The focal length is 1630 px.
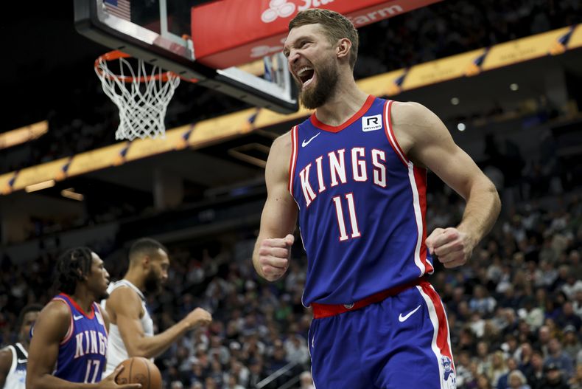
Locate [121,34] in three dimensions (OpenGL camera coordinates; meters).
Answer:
(-1.21, 1.14, -11.62)

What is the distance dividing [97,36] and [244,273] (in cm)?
2878

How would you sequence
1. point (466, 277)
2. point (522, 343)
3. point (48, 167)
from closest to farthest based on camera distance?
point (522, 343), point (466, 277), point (48, 167)

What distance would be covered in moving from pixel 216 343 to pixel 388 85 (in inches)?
395

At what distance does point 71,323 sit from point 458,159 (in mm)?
4865

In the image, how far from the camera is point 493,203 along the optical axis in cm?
588

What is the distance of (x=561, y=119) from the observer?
1501 inches

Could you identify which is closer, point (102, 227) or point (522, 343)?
point (522, 343)

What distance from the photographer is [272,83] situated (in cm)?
1454

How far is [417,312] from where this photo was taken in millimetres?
5875

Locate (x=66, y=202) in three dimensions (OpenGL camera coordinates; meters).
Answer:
(-8.16, -0.29, -59.09)

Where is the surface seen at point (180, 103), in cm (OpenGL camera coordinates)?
(-295, 242, -4347)

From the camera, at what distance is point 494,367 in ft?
72.6

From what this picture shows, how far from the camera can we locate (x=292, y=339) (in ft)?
94.6

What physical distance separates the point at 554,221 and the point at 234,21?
1937 cm

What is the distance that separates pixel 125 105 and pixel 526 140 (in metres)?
25.8

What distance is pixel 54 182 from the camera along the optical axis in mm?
53531

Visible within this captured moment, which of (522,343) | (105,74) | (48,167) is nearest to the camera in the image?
(105,74)

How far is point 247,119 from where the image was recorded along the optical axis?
40.6 metres

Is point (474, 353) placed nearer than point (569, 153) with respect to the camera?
Yes

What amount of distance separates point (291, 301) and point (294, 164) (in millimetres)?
28199

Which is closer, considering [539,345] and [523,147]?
[539,345]

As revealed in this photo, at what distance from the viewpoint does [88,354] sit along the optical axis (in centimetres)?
1060
